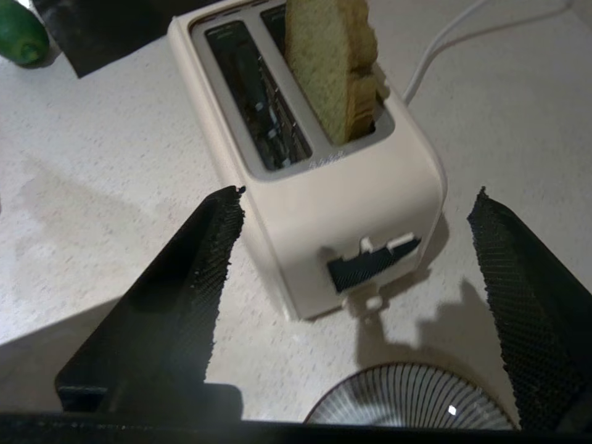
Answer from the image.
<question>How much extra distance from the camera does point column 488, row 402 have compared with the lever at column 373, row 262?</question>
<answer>6.8 centimeters</answer>
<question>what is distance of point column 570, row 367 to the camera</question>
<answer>6.5 centimeters</answer>
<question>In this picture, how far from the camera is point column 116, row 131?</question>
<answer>45.1 centimeters</answer>
